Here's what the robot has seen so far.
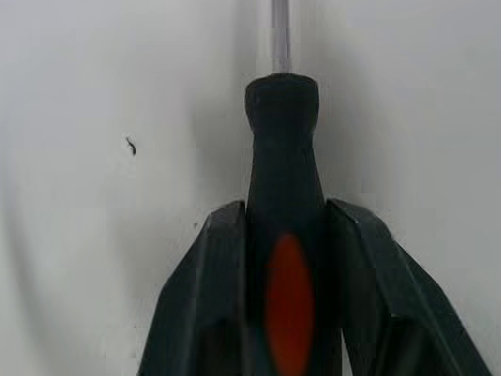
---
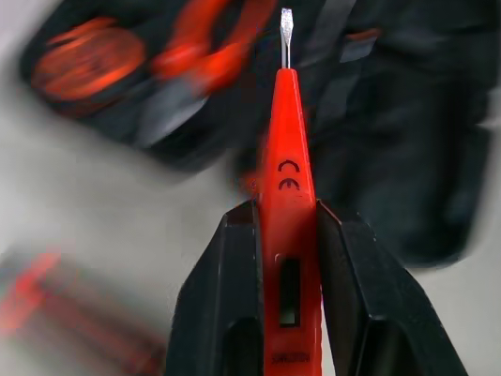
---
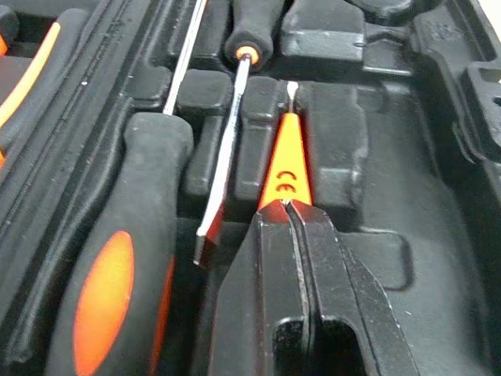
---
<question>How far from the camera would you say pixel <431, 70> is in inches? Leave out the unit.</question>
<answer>5.7</answer>
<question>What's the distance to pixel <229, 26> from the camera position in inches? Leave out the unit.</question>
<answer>6.6</answer>
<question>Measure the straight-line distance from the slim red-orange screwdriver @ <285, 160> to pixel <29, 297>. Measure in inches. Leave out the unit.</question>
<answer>3.0</answer>
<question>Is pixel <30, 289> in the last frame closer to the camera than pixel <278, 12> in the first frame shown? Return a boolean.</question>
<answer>True</answer>
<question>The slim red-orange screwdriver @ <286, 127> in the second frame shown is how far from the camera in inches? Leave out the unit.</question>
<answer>3.6</answer>
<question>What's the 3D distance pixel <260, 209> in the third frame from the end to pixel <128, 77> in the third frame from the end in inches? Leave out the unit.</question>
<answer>2.9</answer>
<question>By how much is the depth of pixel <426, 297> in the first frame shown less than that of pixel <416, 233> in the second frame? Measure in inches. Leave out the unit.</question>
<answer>5.8</answer>
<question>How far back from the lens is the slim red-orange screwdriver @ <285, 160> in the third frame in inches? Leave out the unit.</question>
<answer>4.5</answer>
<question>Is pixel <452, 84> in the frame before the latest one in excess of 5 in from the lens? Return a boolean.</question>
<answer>True</answer>
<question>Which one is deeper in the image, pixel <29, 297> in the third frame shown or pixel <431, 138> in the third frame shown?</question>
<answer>pixel <431, 138> in the third frame shown</answer>
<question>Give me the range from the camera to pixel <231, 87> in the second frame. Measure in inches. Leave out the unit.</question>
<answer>9.0</answer>
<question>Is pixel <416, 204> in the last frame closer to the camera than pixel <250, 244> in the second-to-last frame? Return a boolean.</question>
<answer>False</answer>
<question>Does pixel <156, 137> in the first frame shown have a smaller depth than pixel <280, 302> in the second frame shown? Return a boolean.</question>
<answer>False</answer>
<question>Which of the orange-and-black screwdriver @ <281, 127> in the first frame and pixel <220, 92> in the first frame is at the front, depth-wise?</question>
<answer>orange-and-black screwdriver @ <281, 127> in the first frame</answer>
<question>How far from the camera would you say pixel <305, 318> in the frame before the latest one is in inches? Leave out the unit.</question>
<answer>3.3</answer>
